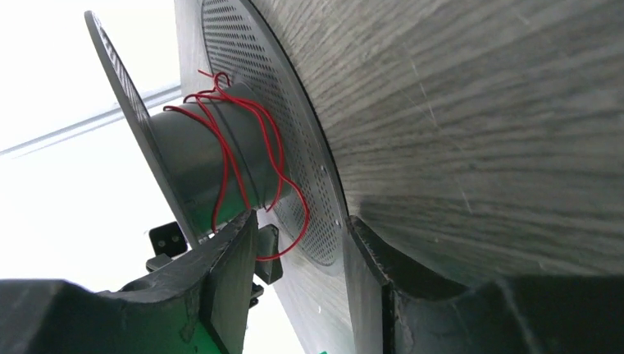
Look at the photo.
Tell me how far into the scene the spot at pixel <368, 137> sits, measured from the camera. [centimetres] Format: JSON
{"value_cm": 11.8}
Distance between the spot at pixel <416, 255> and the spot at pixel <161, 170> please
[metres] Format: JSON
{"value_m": 0.115}
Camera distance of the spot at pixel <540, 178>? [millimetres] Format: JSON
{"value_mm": 66}
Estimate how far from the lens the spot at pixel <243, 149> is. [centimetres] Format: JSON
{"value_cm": 19.9}
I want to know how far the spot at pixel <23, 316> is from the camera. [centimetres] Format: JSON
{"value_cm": 3.2}
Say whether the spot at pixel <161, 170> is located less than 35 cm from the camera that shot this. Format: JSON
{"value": true}
